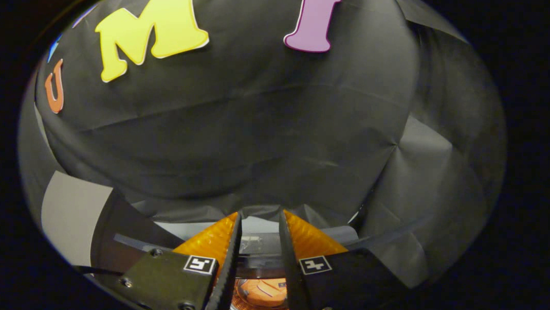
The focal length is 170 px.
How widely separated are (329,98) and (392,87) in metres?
0.23

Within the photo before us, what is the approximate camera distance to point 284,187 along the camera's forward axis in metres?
0.74

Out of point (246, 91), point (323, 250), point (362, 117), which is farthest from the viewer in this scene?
point (362, 117)

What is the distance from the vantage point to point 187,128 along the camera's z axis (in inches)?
17.92

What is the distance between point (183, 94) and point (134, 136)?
26.8cm

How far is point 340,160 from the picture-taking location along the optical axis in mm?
643

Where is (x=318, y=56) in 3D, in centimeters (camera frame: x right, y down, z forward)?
(13.1, -31.9, 37.9)

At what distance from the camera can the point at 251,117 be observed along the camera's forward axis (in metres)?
0.49

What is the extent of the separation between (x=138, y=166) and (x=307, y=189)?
75.8 cm

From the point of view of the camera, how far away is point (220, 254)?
0.08 meters

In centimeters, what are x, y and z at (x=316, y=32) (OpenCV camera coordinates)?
(11.9, -36.5, 30.5)

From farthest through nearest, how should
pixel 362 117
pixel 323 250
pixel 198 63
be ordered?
1. pixel 362 117
2. pixel 198 63
3. pixel 323 250

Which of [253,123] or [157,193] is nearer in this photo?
[253,123]

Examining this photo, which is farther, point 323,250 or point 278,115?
point 278,115

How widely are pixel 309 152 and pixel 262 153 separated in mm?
185

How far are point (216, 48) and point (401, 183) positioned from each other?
73.8 centimetres

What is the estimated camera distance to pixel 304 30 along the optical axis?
297mm

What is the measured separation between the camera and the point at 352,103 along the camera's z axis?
1.573 feet

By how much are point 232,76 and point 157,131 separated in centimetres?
30.8

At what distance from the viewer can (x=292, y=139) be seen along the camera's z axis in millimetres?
589

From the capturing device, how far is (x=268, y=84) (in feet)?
1.38

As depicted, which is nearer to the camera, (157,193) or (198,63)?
(198,63)

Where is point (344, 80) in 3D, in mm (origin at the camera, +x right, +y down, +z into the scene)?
(219, -260, 431)
